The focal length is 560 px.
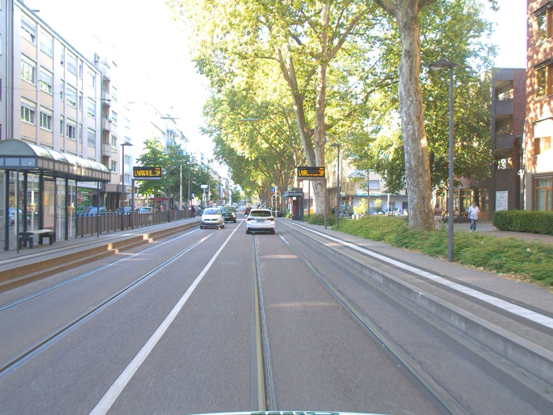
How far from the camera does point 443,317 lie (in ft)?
23.4

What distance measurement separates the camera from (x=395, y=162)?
4782 cm

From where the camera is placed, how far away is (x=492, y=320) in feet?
19.7

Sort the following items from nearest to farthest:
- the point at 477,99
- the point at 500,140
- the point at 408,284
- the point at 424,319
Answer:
the point at 424,319 < the point at 408,284 < the point at 477,99 < the point at 500,140

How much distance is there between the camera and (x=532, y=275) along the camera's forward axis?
9920mm

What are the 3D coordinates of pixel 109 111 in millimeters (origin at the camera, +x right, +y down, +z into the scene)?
(-18695, -10236, 62182)

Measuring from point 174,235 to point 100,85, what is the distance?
1315 inches

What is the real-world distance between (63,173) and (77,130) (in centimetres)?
3592

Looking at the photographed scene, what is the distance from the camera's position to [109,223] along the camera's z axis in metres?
27.8

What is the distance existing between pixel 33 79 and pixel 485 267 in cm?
3852

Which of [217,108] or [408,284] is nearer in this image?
[408,284]

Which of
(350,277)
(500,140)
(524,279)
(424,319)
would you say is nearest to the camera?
(424,319)

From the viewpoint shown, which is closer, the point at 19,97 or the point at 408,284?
the point at 408,284

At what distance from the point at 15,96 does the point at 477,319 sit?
124 ft

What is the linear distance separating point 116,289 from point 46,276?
2393 mm

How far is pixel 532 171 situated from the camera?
3311cm

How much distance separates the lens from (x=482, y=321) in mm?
6020

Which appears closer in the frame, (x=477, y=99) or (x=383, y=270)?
(x=383, y=270)

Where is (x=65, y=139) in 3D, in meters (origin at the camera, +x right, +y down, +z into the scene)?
(-18.06, -5.54, 47.41)

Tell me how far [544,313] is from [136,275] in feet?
29.2

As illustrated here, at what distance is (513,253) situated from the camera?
10894mm

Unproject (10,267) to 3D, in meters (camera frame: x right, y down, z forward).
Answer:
(-5.38, 1.15, 11.20)

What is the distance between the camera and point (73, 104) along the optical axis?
4986 cm
